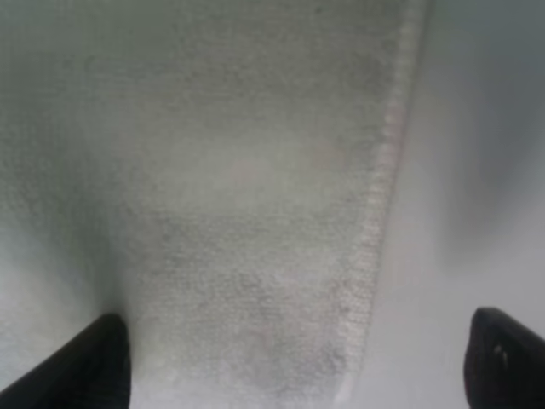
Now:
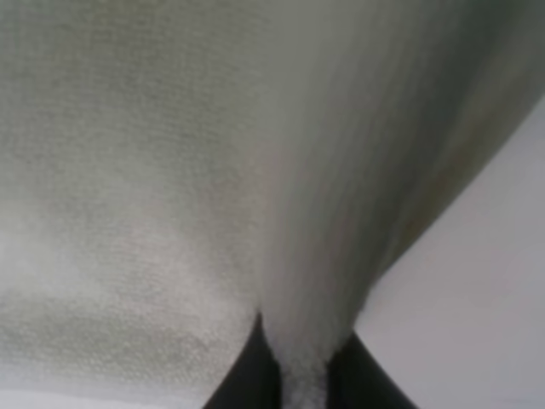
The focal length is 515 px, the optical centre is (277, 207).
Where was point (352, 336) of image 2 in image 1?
on the gripper
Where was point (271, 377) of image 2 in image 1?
on the gripper
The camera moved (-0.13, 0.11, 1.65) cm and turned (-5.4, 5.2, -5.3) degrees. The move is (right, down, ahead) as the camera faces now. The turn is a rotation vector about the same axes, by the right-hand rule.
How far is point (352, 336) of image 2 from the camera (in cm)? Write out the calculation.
Same point in image 1: it moves with the camera, so can't triangulate
Depth by eye ≈ 10.6 cm
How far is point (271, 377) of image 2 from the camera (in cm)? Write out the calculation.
Same point in image 1: it moves with the camera, so can't triangulate
Depth by eye ≈ 9.1 cm
